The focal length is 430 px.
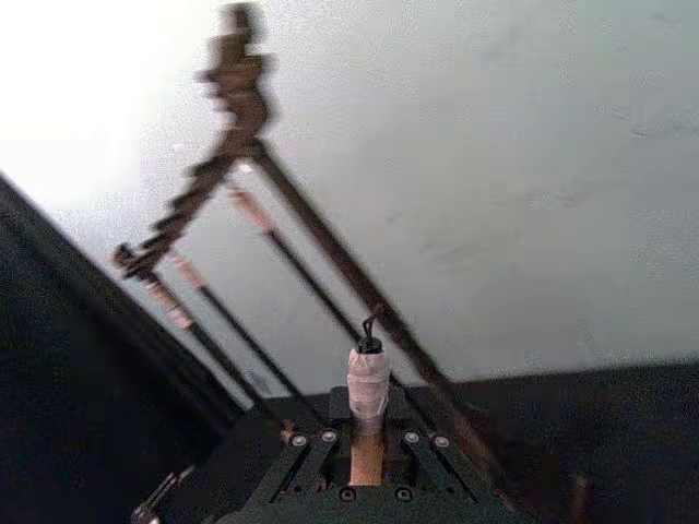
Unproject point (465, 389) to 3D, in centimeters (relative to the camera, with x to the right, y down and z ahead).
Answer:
(14.1, 15.1, 51.1)

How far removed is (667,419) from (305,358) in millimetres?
524

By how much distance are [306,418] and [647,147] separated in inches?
25.11

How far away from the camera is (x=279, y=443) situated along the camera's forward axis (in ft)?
2.400

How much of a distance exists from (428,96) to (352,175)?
116 mm

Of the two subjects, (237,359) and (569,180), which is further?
(237,359)

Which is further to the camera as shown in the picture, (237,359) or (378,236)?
(237,359)

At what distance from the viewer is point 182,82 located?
47.2cm

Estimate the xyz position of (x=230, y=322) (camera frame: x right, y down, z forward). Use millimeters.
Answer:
(-88, 46, 325)

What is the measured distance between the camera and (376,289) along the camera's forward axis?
230 mm

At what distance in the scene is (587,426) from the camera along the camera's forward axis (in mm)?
353

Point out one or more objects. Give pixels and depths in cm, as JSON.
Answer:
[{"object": "pale handle", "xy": [368, 452], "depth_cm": 15.0}]

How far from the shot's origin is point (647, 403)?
333mm

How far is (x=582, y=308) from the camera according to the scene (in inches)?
14.65

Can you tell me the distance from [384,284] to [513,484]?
0.275 meters

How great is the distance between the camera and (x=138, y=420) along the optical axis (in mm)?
981

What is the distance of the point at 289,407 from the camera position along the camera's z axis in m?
0.829
